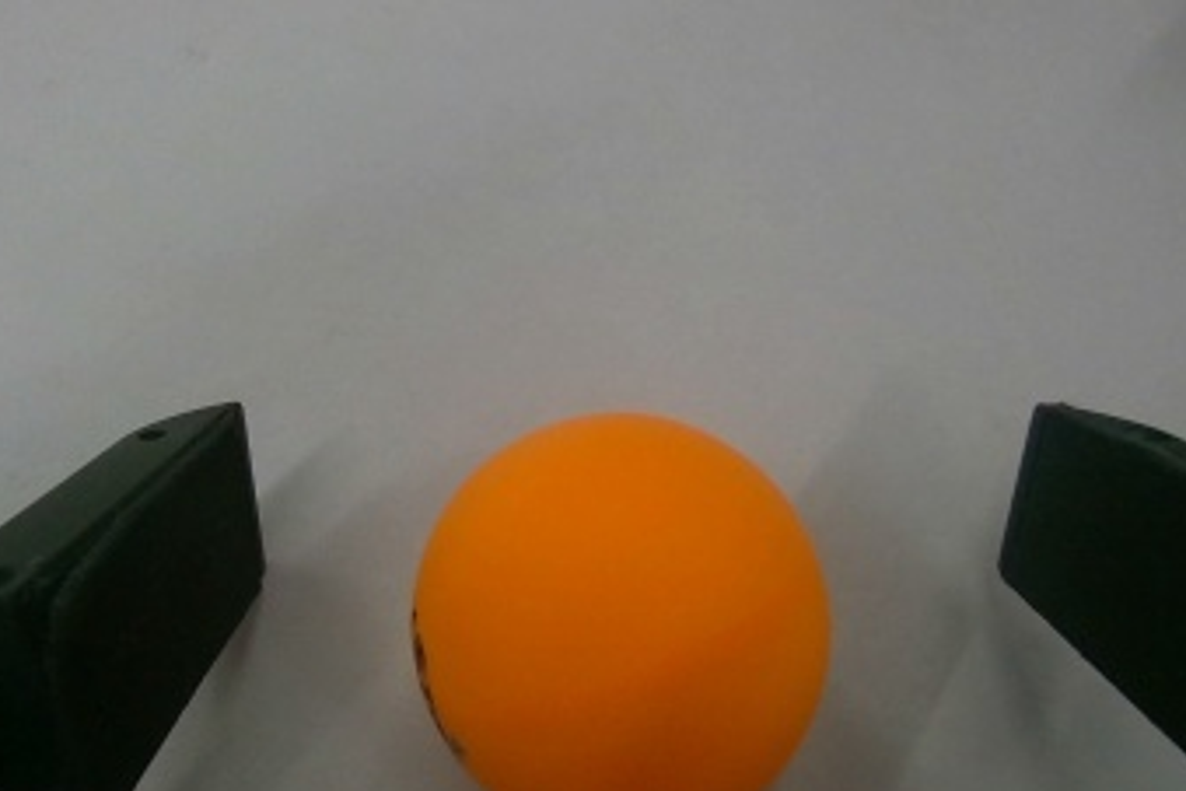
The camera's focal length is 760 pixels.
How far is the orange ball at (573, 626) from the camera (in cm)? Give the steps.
Actual size: about 3.6 cm
Edges: (414, 626), (827, 626)
Size in the image = 827 - 414 = 413 px
Depth = focal length * actual size / size in the image = 760 * 3.6 / 413 = 6.6 cm
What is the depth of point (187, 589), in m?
0.070
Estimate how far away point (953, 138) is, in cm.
13.8
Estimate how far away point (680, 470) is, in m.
0.066
